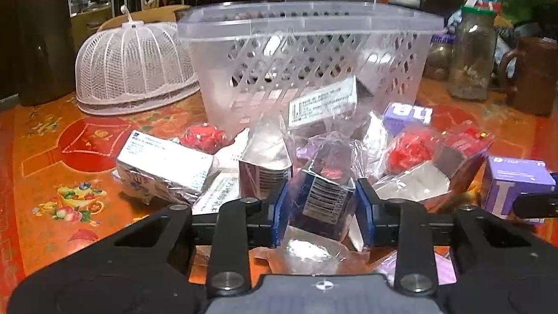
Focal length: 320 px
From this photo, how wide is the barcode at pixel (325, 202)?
1.6 cm
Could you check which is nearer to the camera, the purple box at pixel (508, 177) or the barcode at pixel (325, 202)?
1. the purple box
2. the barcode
2
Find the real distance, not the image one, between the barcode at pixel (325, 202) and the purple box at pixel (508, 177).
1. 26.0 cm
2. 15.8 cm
2
